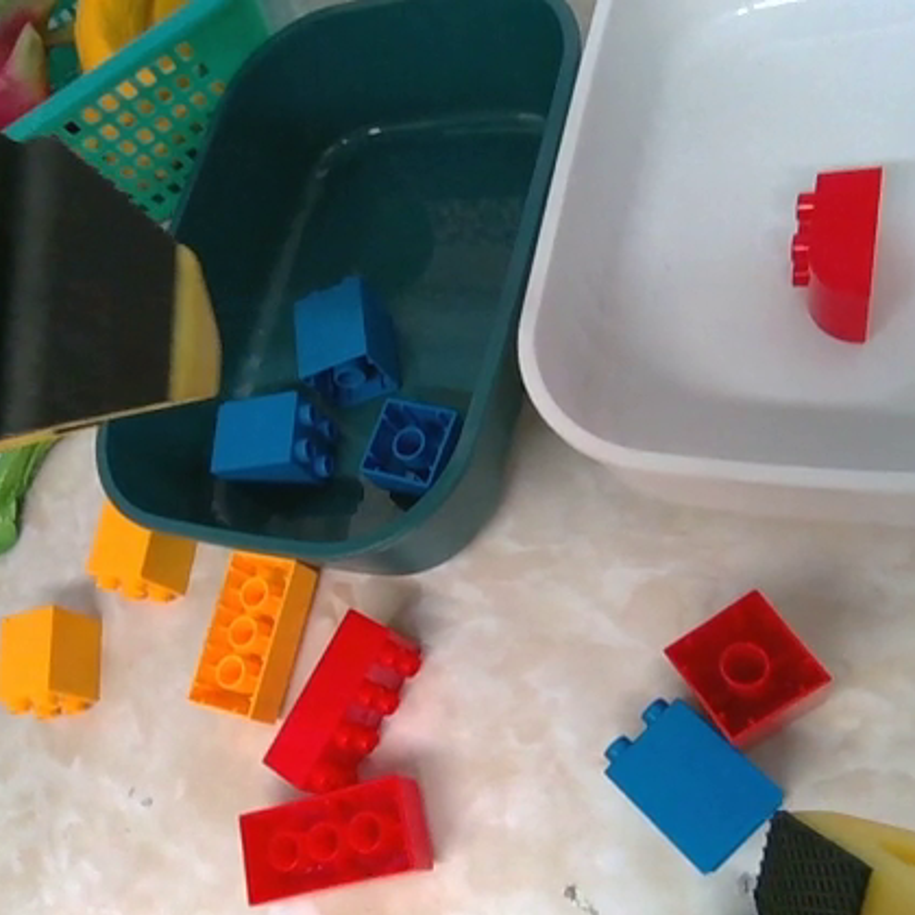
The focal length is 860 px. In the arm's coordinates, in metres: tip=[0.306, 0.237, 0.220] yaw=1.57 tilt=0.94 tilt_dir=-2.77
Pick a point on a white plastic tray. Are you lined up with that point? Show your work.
White plastic tray: pixel (691, 240)
Where the gripper would land, going straight down: (659, 876)
Error right in the picture ≈ 0.044 m
Error up in the picture ≈ 0.227 m
Picture right, in the arm's axes = (cos(yaw), sin(yaw)) = (cos(1.57), sin(1.57)) = (0.001, 1.000)
Picture up, in the arm's axes = (-sin(yaw), cos(yaw)) = (-1.000, 0.001)
Move = error right · picture right + error up · picture up = 0.044 · (0.001, 1.000) + 0.227 · (-1.000, 0.001) = (-0.227, 0.044) m
Goal = tip + move = (0.306, 0.237) + (-0.227, 0.044) = (0.079, 0.281) m
Length of the move = √((-0.227)² + 0.044²) = 0.231 m
Lined up (within 0.02 m)? 0.231 ≥ 0.02, so no
